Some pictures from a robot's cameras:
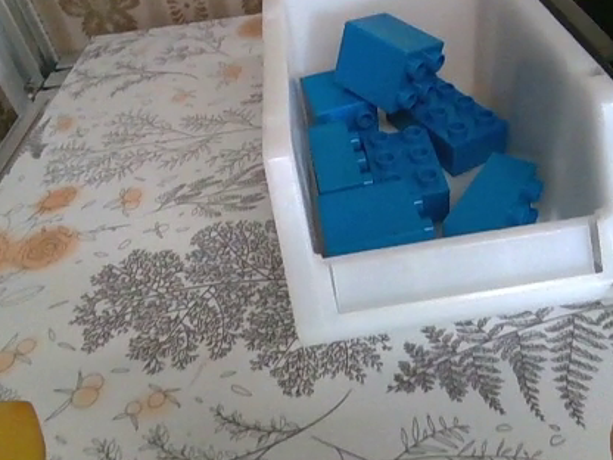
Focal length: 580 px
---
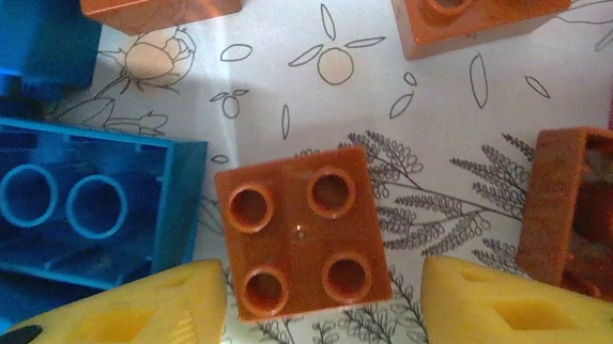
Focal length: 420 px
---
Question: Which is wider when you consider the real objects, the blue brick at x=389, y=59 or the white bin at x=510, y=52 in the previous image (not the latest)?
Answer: the white bin

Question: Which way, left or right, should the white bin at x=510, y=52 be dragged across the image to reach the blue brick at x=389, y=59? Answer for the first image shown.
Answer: left

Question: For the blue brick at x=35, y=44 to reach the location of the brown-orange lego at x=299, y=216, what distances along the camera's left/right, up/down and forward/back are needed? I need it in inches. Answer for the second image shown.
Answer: 2.3 in right, 1.4 in down and 0.2 in back

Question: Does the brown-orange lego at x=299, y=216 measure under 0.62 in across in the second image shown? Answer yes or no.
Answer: no

